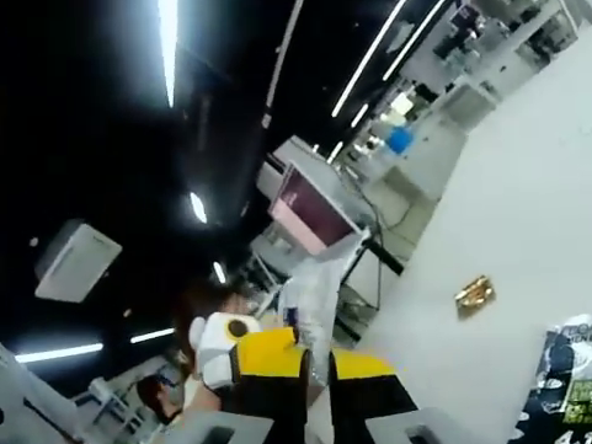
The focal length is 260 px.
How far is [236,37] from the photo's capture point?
2224 mm

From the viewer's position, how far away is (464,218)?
0.486 meters

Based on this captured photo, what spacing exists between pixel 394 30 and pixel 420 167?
131.26 inches

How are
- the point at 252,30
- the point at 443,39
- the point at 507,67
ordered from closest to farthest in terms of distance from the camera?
1. the point at 507,67
2. the point at 252,30
3. the point at 443,39

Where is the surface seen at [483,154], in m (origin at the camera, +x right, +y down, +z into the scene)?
(0.552, -0.213, 0.617)

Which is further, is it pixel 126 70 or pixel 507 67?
pixel 126 70

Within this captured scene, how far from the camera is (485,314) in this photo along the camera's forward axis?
0.250 meters

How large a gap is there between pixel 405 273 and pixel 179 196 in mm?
3179

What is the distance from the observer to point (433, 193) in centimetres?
269.1

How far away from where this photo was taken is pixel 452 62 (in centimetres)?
366.3

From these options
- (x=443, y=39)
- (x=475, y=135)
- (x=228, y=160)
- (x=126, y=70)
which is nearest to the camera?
(x=228, y=160)

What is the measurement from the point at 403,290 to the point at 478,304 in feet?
0.791

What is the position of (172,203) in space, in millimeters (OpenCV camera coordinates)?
(-1623, -255, 3171)

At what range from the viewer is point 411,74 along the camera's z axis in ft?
14.725

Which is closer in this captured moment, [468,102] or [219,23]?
[468,102]

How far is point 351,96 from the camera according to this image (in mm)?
4975

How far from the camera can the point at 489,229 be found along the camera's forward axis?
14.48 inches

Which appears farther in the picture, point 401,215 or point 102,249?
point 401,215

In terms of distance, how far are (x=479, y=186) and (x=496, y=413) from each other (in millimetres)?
535

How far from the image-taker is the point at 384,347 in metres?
0.408

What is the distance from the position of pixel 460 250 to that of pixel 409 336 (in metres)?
0.189

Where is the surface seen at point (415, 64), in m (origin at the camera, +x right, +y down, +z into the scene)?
(2.355, -3.295, 4.250)

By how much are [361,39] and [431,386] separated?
484.7 centimetres
